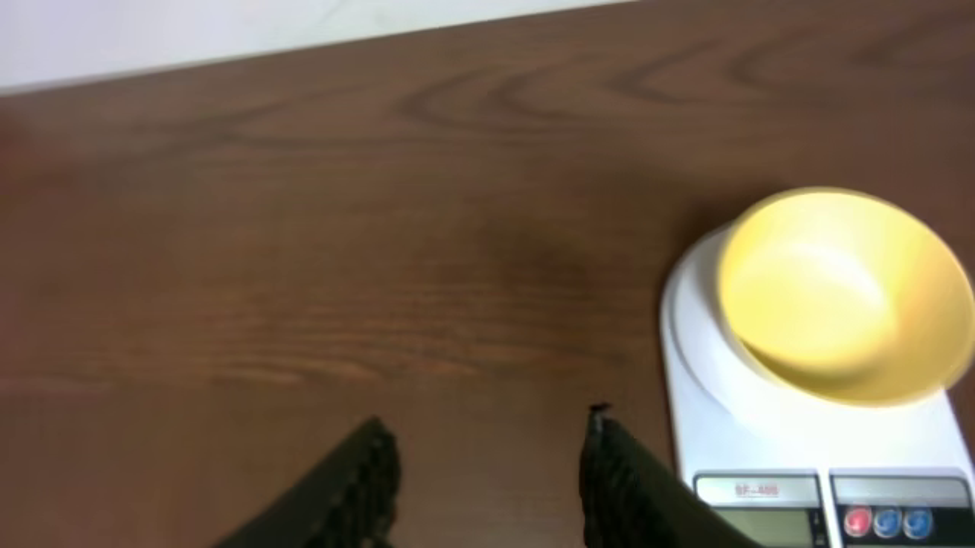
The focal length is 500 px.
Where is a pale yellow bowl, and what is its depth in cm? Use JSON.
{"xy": [844, 288], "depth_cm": 29.0}
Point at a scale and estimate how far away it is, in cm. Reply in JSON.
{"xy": [824, 474], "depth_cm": 27.4}
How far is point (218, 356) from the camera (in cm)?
38.3
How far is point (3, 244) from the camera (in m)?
0.47
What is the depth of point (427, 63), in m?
0.48
